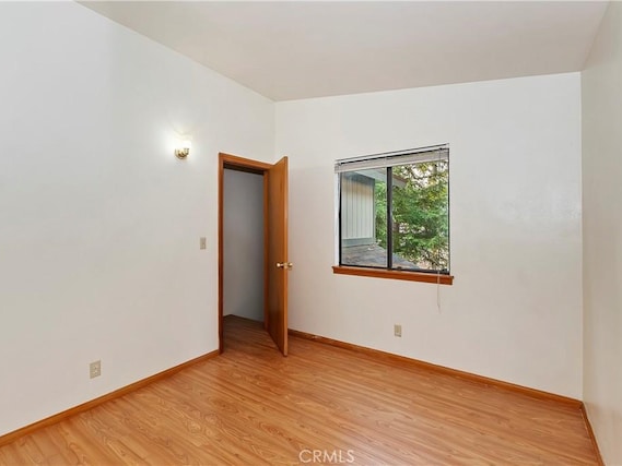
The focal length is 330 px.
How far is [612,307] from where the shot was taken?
1691 mm

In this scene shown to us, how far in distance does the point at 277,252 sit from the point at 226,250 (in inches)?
55.4

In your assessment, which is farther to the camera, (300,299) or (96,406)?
(300,299)

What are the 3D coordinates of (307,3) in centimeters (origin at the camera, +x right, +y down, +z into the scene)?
(-2, -139, 202)

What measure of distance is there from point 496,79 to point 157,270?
316cm

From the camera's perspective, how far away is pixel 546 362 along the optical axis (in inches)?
100

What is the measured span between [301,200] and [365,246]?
920 millimetres

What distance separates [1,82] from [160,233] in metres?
1.34

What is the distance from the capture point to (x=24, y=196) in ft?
6.56

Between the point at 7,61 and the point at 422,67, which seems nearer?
the point at 7,61

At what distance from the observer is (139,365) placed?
2619 millimetres

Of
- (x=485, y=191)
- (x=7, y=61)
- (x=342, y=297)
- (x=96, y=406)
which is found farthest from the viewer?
(x=342, y=297)

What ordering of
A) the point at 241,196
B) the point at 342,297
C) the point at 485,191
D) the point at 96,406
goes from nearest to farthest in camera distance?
the point at 96,406, the point at 485,191, the point at 342,297, the point at 241,196

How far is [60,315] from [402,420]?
7.73 ft

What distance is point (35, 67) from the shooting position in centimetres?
204

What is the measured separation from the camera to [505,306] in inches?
106

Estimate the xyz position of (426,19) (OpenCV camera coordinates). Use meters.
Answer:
(0.72, -1.34, 2.10)

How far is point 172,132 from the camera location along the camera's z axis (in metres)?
2.85

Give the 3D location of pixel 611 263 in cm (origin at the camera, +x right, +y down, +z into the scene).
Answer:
(151, 15, 170)

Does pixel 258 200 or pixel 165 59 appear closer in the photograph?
pixel 165 59

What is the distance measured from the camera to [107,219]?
7.90 feet

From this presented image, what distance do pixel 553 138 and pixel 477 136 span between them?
0.51 meters

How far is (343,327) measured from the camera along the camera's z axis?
354cm
